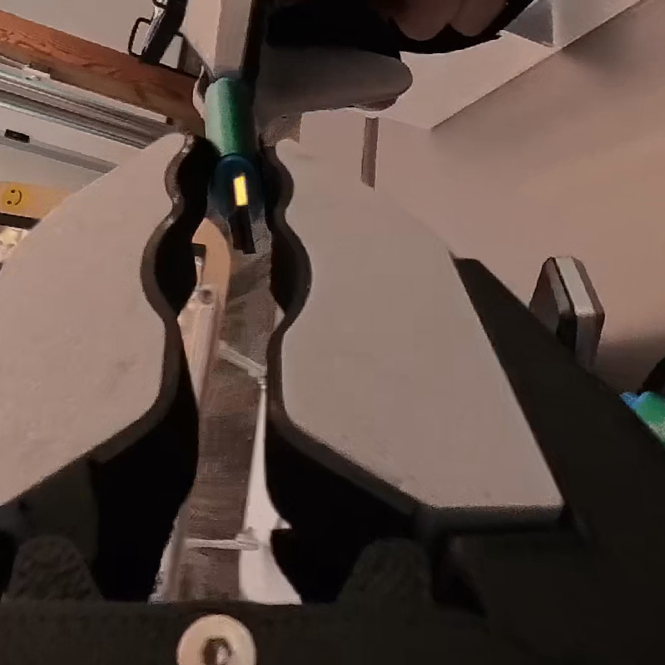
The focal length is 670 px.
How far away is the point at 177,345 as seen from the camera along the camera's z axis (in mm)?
81

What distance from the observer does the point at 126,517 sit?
75 mm

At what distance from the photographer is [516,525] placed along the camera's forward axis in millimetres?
71

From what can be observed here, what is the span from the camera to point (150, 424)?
73 millimetres

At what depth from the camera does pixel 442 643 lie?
5.8cm

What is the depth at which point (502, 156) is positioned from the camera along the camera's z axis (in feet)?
1.503

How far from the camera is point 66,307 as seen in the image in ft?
0.275
